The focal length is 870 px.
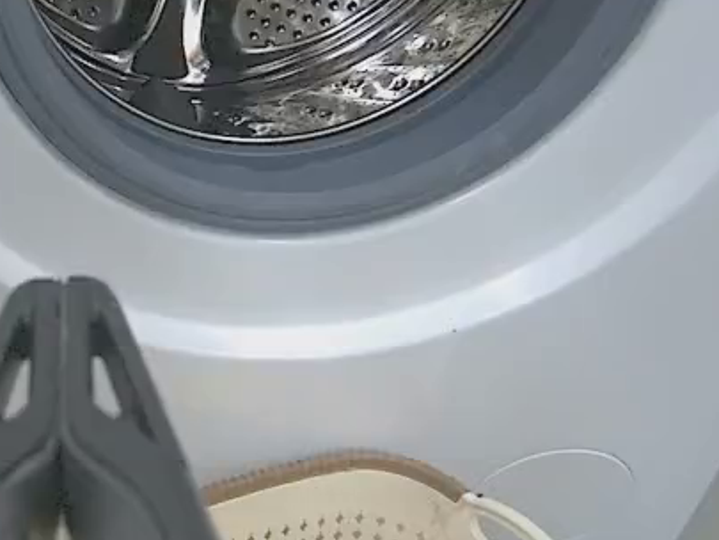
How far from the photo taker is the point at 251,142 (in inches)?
20.48

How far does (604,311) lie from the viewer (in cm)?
57.7

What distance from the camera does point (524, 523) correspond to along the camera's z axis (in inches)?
21.97

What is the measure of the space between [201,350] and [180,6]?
414mm

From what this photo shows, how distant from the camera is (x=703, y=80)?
0.515 m

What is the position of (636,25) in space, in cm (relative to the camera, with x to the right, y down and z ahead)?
(13.1, -12.2, 48.6)

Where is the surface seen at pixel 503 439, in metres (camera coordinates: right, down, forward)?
(0.088, 0.113, 0.632)

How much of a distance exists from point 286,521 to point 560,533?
0.223 meters

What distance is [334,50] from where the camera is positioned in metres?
0.810

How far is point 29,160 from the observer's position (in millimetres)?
450

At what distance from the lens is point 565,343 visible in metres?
0.586

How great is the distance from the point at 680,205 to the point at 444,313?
5.36 inches

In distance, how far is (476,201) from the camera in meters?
0.530

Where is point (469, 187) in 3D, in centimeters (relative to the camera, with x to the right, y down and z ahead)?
(5.6, -4.6, 52.5)

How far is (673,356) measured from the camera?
2.006 feet

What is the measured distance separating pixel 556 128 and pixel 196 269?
20.9 centimetres
